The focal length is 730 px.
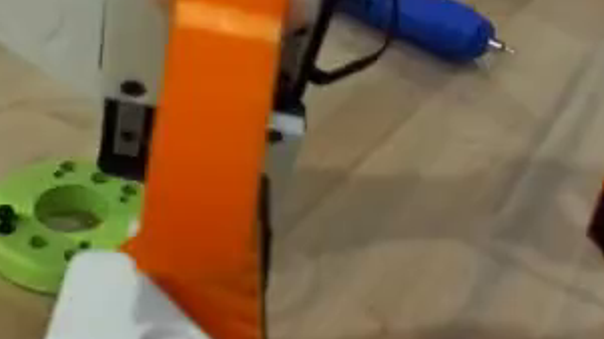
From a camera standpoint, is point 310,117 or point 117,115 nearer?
point 117,115

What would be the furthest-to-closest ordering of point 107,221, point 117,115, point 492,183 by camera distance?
point 492,183, point 107,221, point 117,115

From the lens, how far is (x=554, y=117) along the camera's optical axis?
0.592 metres

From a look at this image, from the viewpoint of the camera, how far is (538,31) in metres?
0.720

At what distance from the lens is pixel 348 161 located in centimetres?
49.2

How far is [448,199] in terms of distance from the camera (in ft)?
1.578

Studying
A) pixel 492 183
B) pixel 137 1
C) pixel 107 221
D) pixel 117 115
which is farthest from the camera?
pixel 492 183

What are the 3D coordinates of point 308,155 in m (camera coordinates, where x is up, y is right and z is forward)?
(0.009, 0.004, 0.490)

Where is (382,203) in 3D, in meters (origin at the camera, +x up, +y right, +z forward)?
(-0.021, 0.050, 0.464)

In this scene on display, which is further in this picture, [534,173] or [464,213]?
[534,173]

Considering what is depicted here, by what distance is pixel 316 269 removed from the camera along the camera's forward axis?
1.329 ft

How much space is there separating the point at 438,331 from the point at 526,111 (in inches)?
10.50

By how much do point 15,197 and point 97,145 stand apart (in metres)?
0.089

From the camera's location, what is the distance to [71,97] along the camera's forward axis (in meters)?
0.491

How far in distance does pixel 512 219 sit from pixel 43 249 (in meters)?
0.290

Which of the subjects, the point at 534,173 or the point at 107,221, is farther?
the point at 534,173

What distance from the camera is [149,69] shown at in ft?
0.750

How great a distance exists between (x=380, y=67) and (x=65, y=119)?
0.263 metres

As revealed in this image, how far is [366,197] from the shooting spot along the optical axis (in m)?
0.464

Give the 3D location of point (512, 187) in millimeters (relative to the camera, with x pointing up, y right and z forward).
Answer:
(-12, 142, 505)

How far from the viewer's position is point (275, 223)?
1.409 ft

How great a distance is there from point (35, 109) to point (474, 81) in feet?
1.154

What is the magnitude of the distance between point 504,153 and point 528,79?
12.9 cm
